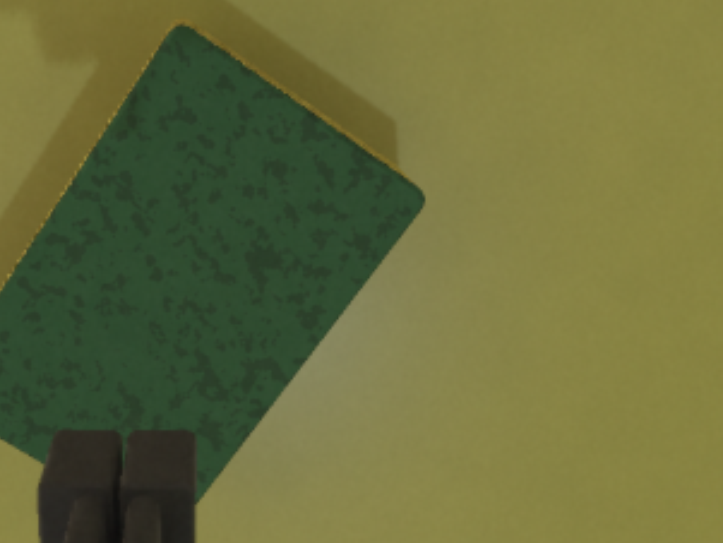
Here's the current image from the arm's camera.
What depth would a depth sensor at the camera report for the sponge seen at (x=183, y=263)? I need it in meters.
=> 0.235 metres.
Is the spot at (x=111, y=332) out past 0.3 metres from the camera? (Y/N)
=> N.
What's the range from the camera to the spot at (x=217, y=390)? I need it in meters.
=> 0.245 metres.
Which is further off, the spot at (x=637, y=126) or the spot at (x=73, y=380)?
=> The spot at (x=637, y=126).
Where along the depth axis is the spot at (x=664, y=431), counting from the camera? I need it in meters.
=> 0.303 metres.
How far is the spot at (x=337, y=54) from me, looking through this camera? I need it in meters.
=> 0.259 metres.
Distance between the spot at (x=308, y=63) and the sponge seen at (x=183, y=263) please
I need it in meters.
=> 0.061 metres.
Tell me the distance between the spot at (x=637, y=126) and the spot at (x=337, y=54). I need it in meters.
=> 0.078 metres.
